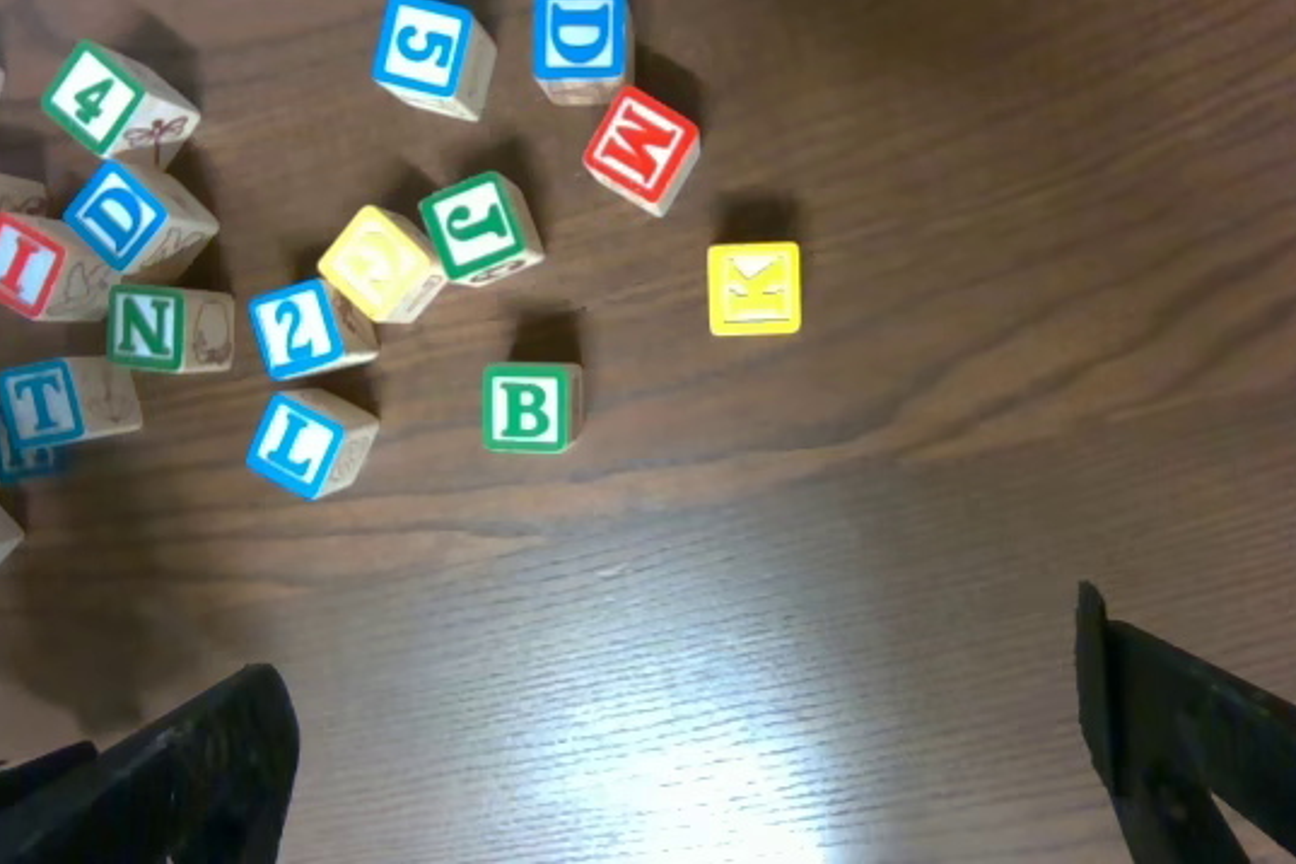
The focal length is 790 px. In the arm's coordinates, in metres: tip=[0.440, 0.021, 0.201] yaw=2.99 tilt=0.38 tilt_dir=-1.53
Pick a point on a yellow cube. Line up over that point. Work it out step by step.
Yellow cube: at (377, 264)
Spot straight below the gripper: (707, 484)
Gap right in the picture ~ -0.115 m
Gap up in the picture ~ 0.082 m
Picture right, in the arm's axes = (cos(yaw), sin(yaw)) = (cos(2.99), sin(2.99)) = (-0.989, 0.151)
Picture up, in the arm's axes = (-sin(yaw), cos(yaw)) = (-0.151, -0.989)
Move = gap right * picture right + gap up * picture up = -0.115 * (-0.989, 0.151) + 0.082 * (-0.151, -0.989) = (0.101, -0.098) m
Goal = tip + move = (0.440, 0.021) + (0.101, -0.098) = (0.541, -0.077) m
Distance to move = sqrt(0.101**2 + (-0.098)**2) = 0.141 m
Lined up before moving (within 0.02 m)? 0.141 >= 0.02, so no
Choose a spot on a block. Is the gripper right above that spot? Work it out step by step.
Block: at (310, 452)
Spot straight below the gripper: (707, 484)
Gap right in the picture ~ -0.142 m
Gap up in the picture ~ 0.015 m
Picture right, in the arm's axes = (cos(yaw), sin(yaw)) = (cos(2.99), sin(2.99)) = (-0.989, 0.151)
Picture up, in the arm's axes = (-sin(yaw), cos(yaw)) = (-0.151, -0.989)
Move = gap right * picture right + gap up * picture up = -0.142 * (-0.989, 0.151) + 0.015 * (-0.151, -0.989) = (0.138, -0.036) m
Goal = tip + move = (0.440, 0.021) + (0.138, -0.036) = (0.578, -0.015) m
Distance to move = sqrt(0.138**2 + (-0.036)**2) = 0.143 m
Lined up (within 0.02 m)? 0.143 >= 0.02, so no
